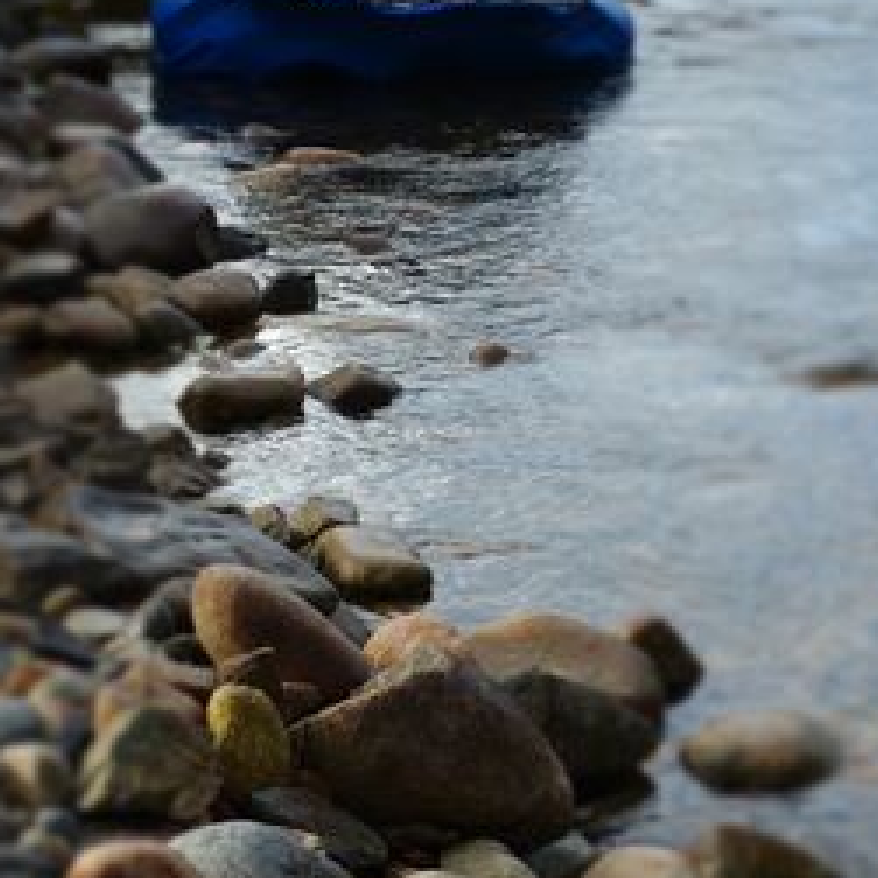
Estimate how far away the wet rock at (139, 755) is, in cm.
312.7
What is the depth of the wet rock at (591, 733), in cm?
412.9
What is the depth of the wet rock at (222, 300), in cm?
702.3
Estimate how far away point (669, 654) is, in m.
4.531
